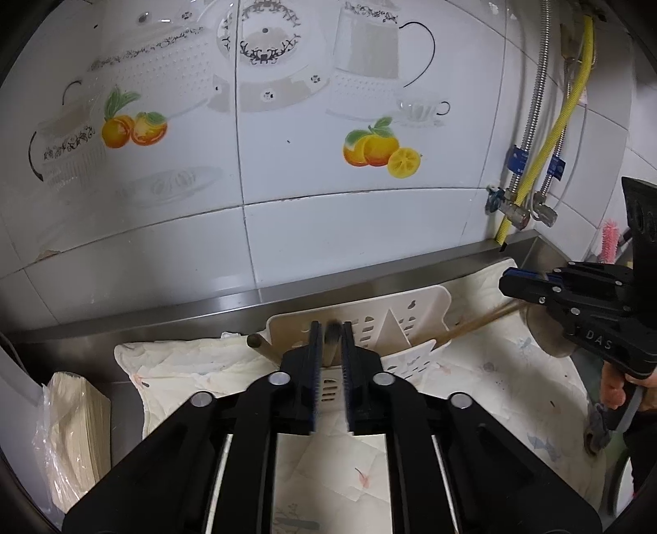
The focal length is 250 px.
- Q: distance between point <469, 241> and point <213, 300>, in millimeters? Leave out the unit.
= 420
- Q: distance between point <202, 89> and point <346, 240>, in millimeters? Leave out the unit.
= 226
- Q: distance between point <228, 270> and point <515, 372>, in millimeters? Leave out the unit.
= 468
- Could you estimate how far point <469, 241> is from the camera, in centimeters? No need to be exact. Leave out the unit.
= 41
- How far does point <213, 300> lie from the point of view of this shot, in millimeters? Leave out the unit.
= 276
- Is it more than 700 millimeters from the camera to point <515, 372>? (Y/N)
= N
